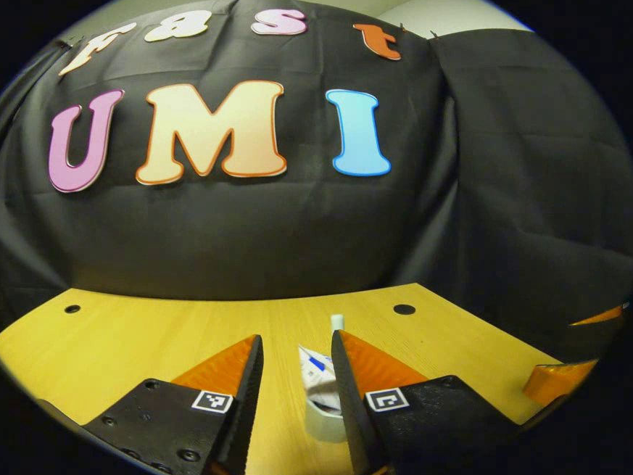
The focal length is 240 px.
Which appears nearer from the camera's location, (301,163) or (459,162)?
(301,163)

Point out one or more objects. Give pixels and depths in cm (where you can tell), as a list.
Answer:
- tube (319, 377)
- cup (324, 423)
- brush (336, 323)
- bench (139, 339): 29.4 cm

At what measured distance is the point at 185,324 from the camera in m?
0.400

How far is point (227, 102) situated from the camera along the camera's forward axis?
446mm

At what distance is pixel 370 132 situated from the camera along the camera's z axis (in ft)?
1.870

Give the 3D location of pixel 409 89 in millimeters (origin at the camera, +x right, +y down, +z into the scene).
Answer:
(323, -555, 579)

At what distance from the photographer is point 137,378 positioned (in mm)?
201

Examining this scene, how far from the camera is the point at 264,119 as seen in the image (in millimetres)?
484

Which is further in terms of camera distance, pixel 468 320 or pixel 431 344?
pixel 468 320

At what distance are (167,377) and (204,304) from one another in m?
0.285

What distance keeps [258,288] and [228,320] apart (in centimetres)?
13.2

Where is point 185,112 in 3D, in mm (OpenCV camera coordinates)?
(-307, -344, 412)

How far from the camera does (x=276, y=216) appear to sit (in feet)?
1.757

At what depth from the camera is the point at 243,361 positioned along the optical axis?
0.099 meters

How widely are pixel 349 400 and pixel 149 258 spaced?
574mm

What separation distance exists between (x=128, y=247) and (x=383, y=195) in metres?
0.687

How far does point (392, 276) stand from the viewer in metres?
0.674
